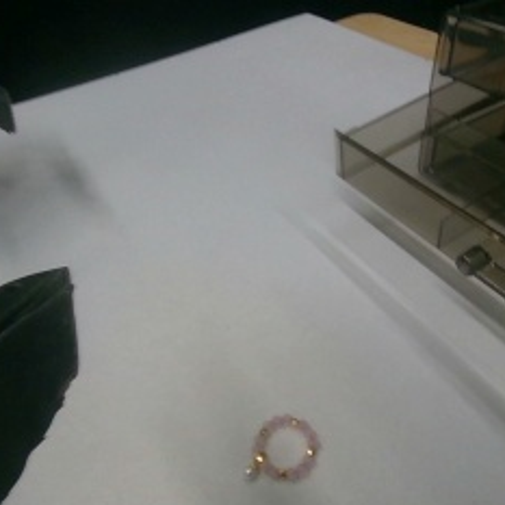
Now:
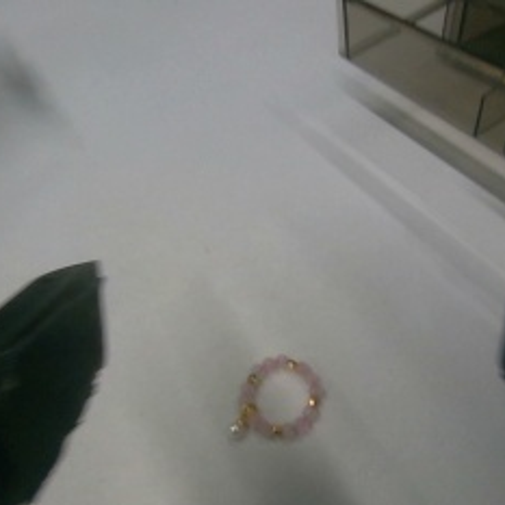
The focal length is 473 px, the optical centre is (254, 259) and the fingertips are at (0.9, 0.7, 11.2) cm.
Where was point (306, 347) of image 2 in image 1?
[306, 408]
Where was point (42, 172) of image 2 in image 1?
[87, 253]
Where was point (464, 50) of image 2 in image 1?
[426, 186]
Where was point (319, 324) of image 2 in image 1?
[317, 390]
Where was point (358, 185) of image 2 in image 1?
[350, 278]
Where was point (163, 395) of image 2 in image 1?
[191, 443]
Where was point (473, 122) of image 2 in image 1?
[436, 236]
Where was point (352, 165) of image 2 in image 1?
[345, 261]
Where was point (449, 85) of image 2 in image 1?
[417, 208]
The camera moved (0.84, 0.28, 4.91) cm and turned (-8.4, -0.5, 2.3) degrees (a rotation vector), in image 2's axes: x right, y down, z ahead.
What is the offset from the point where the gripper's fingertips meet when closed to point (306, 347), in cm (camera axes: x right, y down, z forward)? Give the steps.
Same point in image 1: (306, 408)
Lens distortion: small
Without the rotation = (306, 408) rotated by (8.4, 0.5, -2.3) degrees = (313, 333)
Parallax in y = 333 − 347 = -14 px
Pixels from centre = 333 − 259 = 74 px
Depth = (focal length × move down − pixels from centre × move ahead) / parallax = (473 × 0.28 − 74 × 4.91) / (-14) = (132.44 − 363.34) / (-14) = -230.9 / (-14) = 16.5 cm
Right of the camera = (x − centre x) × depth / focal length = (306 − 254) × 16.5 / 473 = 1.8 cm
Down from the camera = (y − centre y) × depth / focal length = (347 − 259) × 16.5 / 473 = 3.1 cm
Offset = (right, down, depth) − fingertips = (1.8, 3.1, 16.5) − (0.9, 0.7, 11.2) = (0.9, 2.4, 5.3) cm
Between the fingers? no
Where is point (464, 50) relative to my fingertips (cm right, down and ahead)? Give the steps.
Same point in image 1: (426, 186)
Lens distortion: small
Without the rotation = (426, 186) rotated by (8.4, 0.5, -2.3) degrees = (432, 105)
Parallax in y = 105 − 50 = 55 px
Pixels from centre = 105 − 259 = -154 px
Depth = (focal length × move down − pixels from centre × move ahead) / parallax = (473 × 0.28 − (-154) × 4.91) / 55 = (132.44 − (-756.14)) / 55 = 888.58 / 55 = 16.2 cm
Right of the camera = (x − centre x) × depth / focal length = (464 − 254) × 16.2 / 473 = 7.2 cm
Down from the camera = (y − centre y) × depth / focal length = (50 − 259) × 16.2 / 473 = -7.2 cm
Offset = (right, down, depth) − fingertips = (7.2, -7.2, 16.2) − (0.9, 0.7, 11.2) = (6.3, -7.9, 5.0) cm
Between the fingers? no
